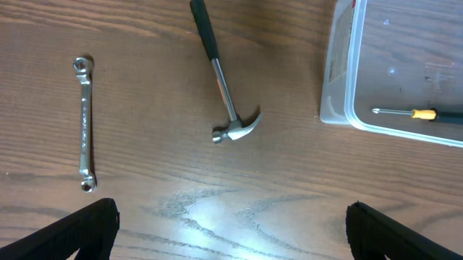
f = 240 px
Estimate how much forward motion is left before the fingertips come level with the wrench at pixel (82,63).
0.228 m
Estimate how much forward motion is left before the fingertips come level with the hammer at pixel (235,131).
0.184 m
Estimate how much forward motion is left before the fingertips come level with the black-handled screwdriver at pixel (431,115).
0.191 m
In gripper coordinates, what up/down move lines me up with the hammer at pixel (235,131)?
0.054 m down
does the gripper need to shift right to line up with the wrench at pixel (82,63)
no
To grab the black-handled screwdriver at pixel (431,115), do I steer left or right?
right
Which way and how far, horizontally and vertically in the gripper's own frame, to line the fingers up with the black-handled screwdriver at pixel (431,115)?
0.241 m to the right, 0.035 m down
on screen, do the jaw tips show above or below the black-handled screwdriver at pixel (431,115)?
below
